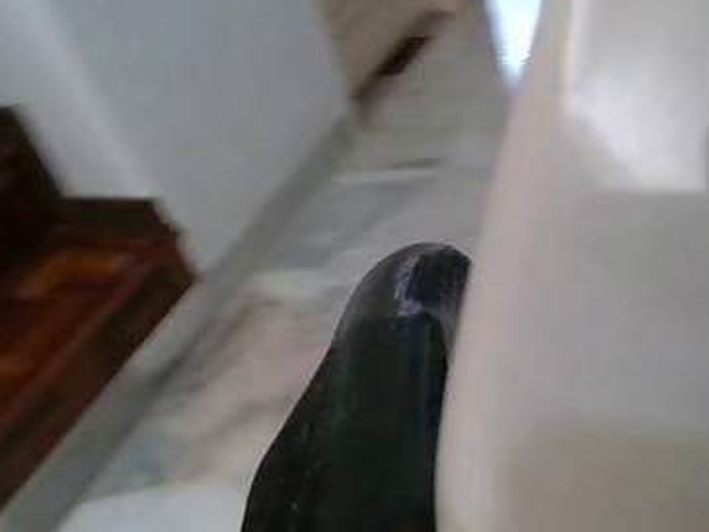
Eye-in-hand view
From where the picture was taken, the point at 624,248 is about 6.7 centimetres away.
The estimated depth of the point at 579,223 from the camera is 7.0 centimetres.
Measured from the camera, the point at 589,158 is 6.9 centimetres away.
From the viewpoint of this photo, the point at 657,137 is 6.5 centimetres away.
